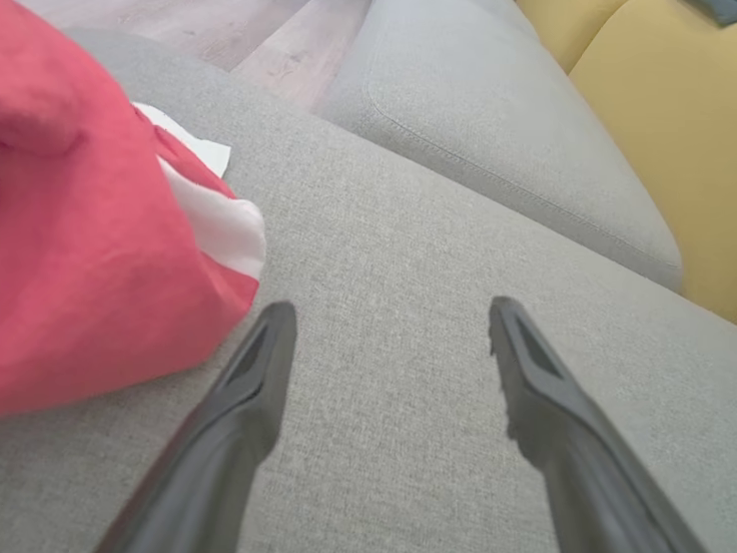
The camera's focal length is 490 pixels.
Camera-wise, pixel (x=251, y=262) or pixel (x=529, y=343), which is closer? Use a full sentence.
Of pixel (x=251, y=262) and pixel (x=529, y=343), the camera is closer to pixel (x=529, y=343).
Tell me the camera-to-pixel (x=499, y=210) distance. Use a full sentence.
The estimated depth of pixel (x=499, y=210) from the camera is 0.45 m.
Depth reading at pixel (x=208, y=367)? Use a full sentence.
The camera is separated from pixel (x=208, y=367) by 0.20 m.
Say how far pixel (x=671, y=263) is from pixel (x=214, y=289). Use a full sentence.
Measured in 3D, the distance from pixel (x=671, y=263) to pixel (x=214, y=289) is 0.71 m.
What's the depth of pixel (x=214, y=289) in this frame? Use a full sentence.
Looking through the camera, pixel (x=214, y=289) is about 0.16 m away.
